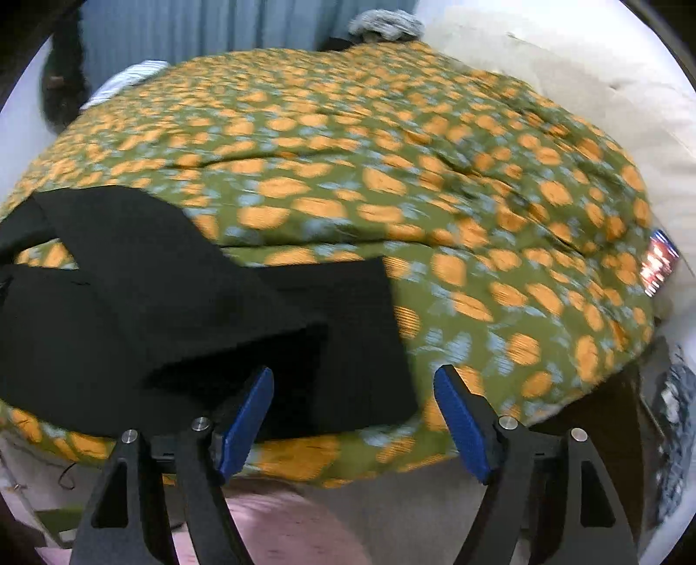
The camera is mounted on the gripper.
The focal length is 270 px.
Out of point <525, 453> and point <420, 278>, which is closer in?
Point <525, 453>
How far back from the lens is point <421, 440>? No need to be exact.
16 cm
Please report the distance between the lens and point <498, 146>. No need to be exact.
35 cm
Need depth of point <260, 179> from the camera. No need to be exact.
28 cm
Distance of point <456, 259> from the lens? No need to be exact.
24 cm
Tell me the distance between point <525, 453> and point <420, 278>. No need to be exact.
17 cm
